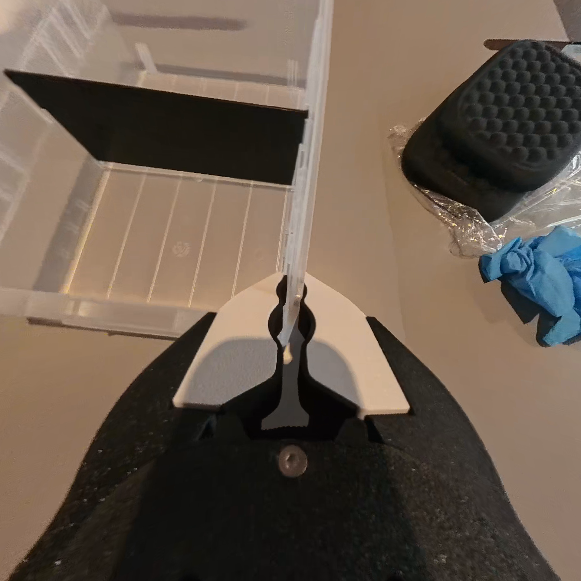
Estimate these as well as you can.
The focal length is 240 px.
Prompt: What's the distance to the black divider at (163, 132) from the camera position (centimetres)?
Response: I'd say 19.2 centimetres.

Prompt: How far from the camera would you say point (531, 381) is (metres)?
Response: I'd estimate 0.206 metres.

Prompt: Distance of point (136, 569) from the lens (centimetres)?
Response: It's 3.7 centimetres away.

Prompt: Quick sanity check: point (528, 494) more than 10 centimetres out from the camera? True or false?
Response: true

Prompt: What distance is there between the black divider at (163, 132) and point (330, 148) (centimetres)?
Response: Roughly 15.8 centimetres in a straight line.

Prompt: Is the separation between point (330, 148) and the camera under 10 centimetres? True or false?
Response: false

